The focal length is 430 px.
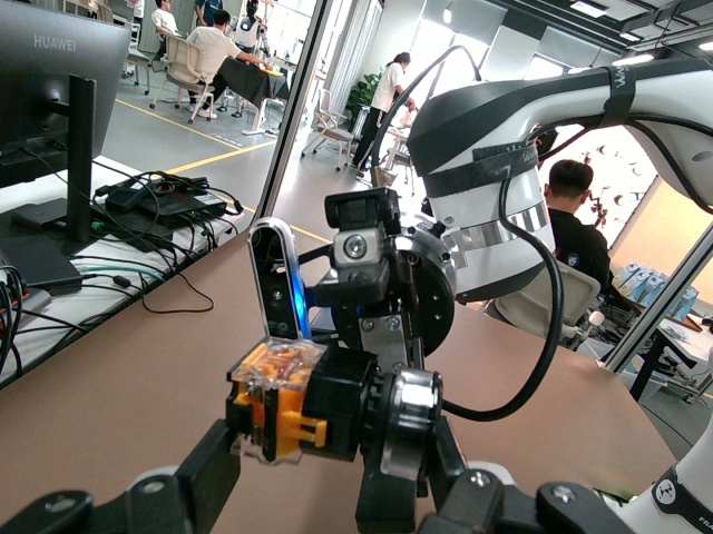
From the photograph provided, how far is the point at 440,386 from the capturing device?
0.139 metres

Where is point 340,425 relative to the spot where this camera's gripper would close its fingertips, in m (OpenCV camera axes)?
(0.004, -0.017, -0.036)

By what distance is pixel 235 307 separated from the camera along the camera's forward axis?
2.960 feet

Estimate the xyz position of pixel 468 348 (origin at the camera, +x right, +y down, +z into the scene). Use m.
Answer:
(0.278, 0.197, 1.109)

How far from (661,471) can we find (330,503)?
77.5 centimetres

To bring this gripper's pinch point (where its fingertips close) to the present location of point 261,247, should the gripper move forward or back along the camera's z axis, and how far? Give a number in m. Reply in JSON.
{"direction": "forward", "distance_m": 0.073}

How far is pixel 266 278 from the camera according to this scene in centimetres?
23.9

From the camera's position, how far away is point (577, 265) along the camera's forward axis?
192.5cm

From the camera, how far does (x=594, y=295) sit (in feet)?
6.247

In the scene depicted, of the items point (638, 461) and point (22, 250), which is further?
point (638, 461)

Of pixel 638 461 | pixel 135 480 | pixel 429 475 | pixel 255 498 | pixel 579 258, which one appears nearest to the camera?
pixel 429 475

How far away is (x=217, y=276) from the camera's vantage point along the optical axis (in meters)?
0.985

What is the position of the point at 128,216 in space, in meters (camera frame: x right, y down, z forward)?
(-0.547, -0.132, 1.016)

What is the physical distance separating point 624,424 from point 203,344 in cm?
99.6

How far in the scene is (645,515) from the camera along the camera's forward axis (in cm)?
68.8

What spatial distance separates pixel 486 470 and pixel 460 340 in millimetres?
1047

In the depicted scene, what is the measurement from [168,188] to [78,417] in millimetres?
729

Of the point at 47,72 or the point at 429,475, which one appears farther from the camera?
the point at 47,72

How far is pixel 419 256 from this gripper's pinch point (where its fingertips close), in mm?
165

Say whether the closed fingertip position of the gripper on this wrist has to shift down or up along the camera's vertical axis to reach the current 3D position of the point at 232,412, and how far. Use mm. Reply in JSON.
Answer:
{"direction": "up", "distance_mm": 18}

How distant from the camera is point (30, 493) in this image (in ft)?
1.530

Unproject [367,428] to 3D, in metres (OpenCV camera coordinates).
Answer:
(0.002, 0.048, 0.131)

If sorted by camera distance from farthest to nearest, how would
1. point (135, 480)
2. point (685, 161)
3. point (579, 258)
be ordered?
point (579, 258) → point (135, 480) → point (685, 161)

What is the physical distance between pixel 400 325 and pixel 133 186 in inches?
40.43

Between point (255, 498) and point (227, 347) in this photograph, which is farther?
point (227, 347)

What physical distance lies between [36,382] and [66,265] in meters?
0.276

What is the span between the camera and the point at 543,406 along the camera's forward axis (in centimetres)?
98.9
